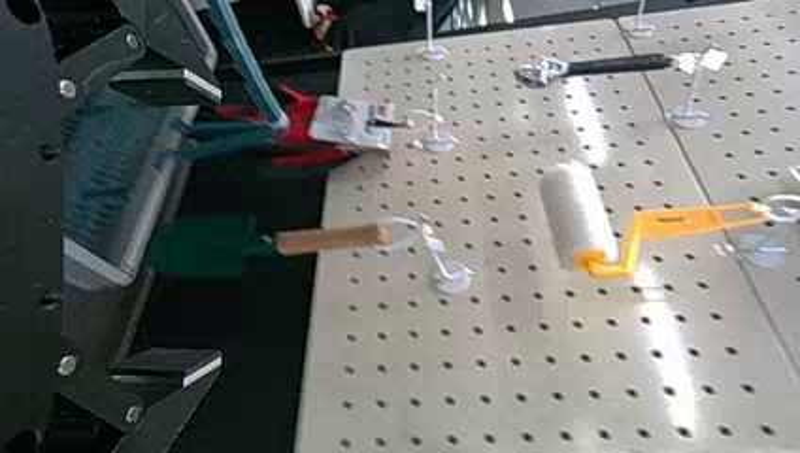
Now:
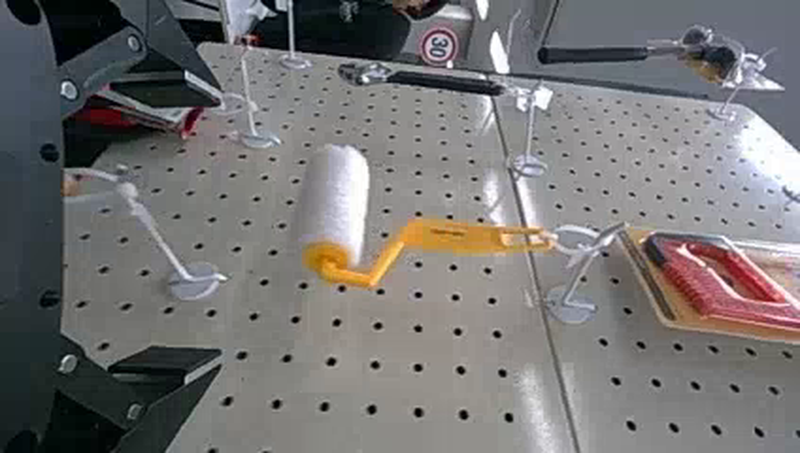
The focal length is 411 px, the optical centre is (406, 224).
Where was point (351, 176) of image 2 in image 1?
[588, 189]
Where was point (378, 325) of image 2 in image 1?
[602, 291]
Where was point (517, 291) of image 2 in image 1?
[710, 245]
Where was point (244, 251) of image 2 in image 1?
[475, 247]
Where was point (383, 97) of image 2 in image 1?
hidden
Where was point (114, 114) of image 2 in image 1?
[335, 150]
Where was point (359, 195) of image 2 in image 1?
[598, 204]
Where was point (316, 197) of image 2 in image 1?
[569, 213]
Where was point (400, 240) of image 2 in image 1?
[635, 233]
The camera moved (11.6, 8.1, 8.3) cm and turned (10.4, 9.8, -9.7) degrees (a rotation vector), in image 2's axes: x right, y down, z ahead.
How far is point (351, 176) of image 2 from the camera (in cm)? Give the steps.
Same point in image 1: (588, 189)
Lens distortion: small
Without the rotation = (588, 189) rotated by (-10.4, -9.8, 9.7) degrees = (507, 287)
Parallax in x = 507 - 351 = 156 px
Pixels from centre = 507 - 406 = 101 px
Depth = (focal length * move right - pixels from centre * move ahead) / parallax = (411 * 11.6 - 101 * 8.3) / 156 = (4767.6 - 838.3) / 156 = 3929.3 / 156 = 25.2 cm
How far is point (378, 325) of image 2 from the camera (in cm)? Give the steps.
Same point in image 1: (602, 291)
Lens distortion: small
Without the rotation = (602, 291) rotated by (-10.4, -9.8, 9.7) degrees = (510, 390)
Parallax in x = 510 - 378 = 132 px
Pixels from centre = 510 - 406 = 104 px
Depth = (focal length * move right - pixels from centre * move ahead) / parallax = (411 * 11.6 - 104 * 8.3) / 132 = (4767.6 - 863.2) / 132 = 3904.4 / 132 = 29.6 cm
